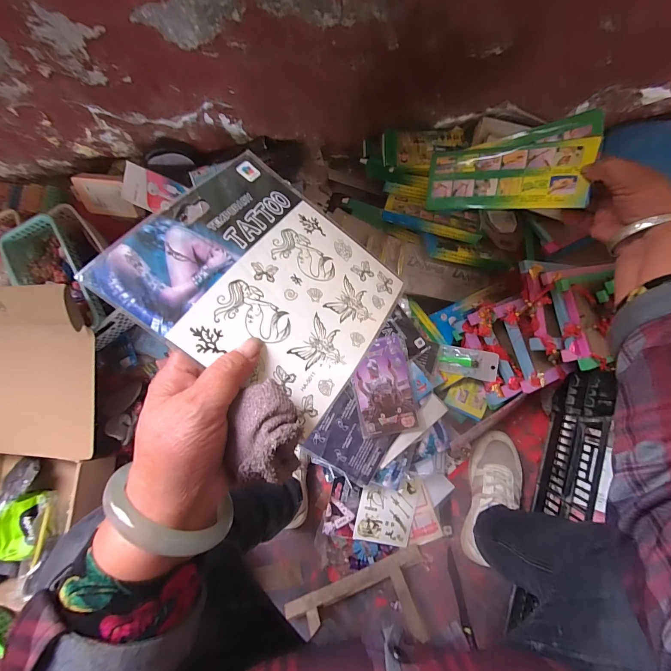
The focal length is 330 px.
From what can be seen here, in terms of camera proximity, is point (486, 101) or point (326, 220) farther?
point (486, 101)

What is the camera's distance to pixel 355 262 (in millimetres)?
278

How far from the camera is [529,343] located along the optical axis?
0.57m

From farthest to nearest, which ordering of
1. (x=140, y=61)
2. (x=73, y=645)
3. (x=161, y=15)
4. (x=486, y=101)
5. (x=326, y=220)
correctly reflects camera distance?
1. (x=486, y=101)
2. (x=140, y=61)
3. (x=161, y=15)
4. (x=326, y=220)
5. (x=73, y=645)

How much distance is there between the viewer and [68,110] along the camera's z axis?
0.59 meters

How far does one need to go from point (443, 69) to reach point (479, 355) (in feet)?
1.50

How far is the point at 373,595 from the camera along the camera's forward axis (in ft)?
2.18

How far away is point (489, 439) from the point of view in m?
0.64

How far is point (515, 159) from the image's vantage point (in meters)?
0.39

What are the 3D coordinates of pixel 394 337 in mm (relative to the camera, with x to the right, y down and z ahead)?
(106, 3, 603)

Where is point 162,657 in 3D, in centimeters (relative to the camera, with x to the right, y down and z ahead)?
(-10.3, 19.2, 19.9)

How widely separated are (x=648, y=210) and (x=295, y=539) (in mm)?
756

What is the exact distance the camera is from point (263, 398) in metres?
0.20

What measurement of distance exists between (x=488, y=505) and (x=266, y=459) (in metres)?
0.55

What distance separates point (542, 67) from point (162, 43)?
1.829 feet

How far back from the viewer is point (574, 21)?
43.4 centimetres

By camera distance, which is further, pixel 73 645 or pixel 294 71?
pixel 294 71

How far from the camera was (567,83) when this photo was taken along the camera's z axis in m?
0.53

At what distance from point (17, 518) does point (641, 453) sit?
100.4 cm

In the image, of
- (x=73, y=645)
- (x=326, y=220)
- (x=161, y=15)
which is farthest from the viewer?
(x=161, y=15)

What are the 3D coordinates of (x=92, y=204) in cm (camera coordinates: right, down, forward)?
(-53.5, -28.9, 73.5)

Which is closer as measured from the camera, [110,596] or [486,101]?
[110,596]

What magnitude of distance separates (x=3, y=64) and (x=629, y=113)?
3.377 feet
